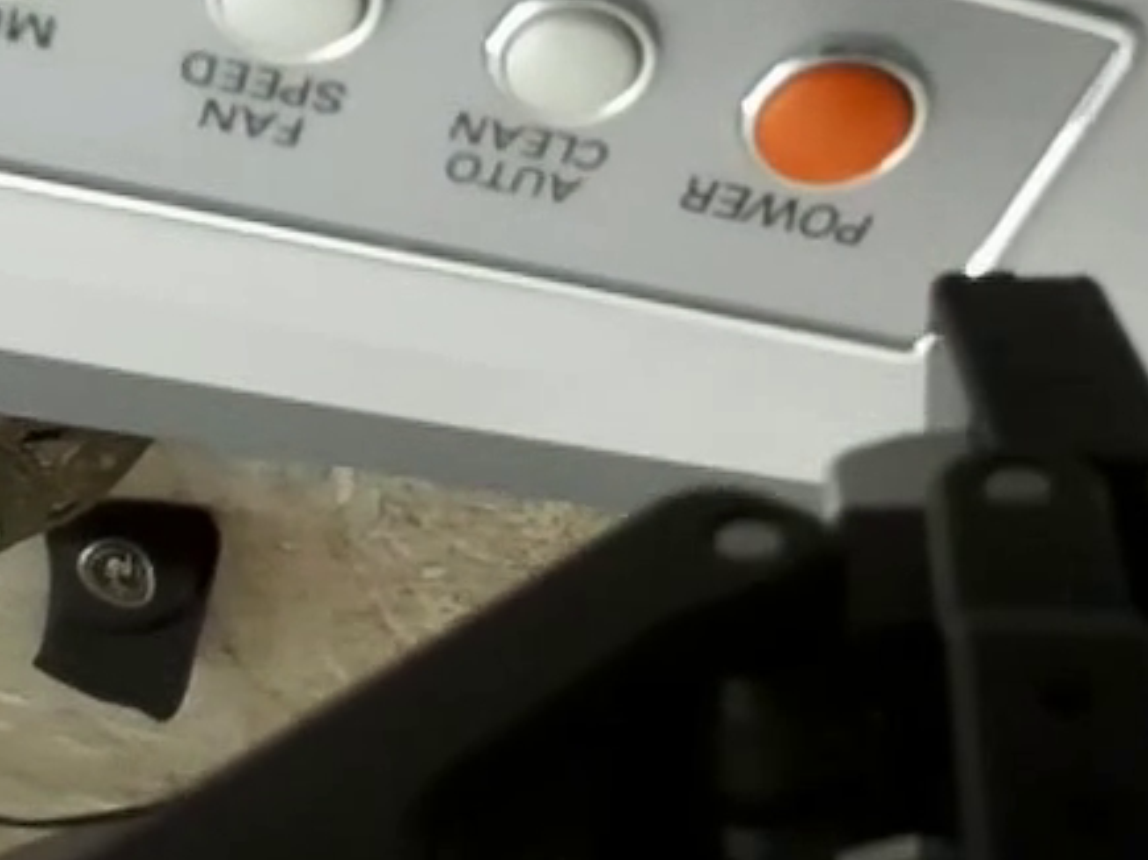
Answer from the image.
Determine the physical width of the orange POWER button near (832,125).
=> ~1.7cm
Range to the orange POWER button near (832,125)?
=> ~18.3cm
